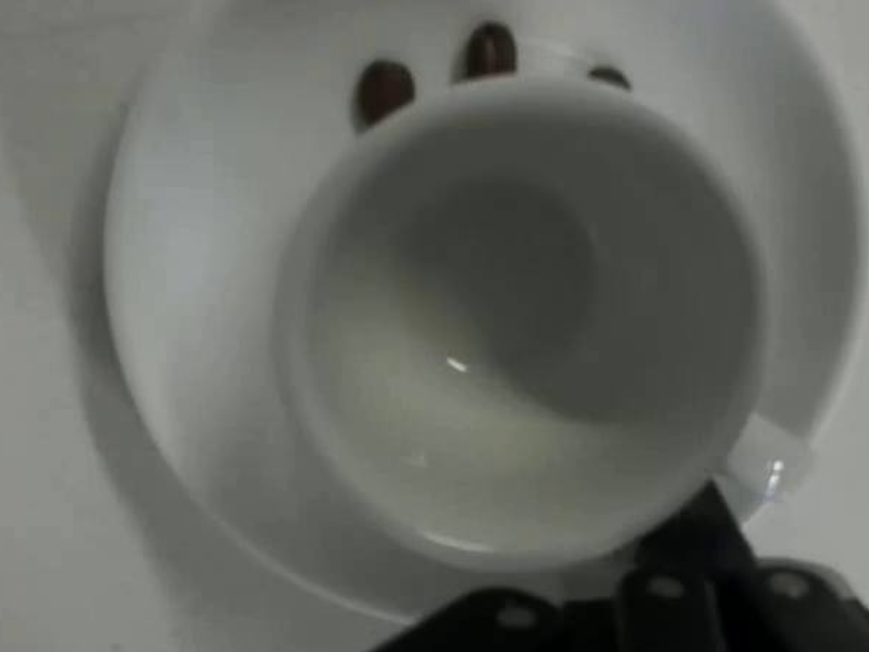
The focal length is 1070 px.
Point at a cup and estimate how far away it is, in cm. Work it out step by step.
Position in the image: (525, 297)
Edges: (441, 94), (606, 555)
Span in pixels = sqrt((606 - 441)**2 + (555 - 94)**2) = 490 px
Actual span ~ 7.5 cm
Depth = focal length * actual span / span in pixels = 1070 * 7.5 / 490 = 16.4 cm
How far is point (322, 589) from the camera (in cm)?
19.5
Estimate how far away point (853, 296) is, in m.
0.187
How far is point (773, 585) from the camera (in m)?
0.128
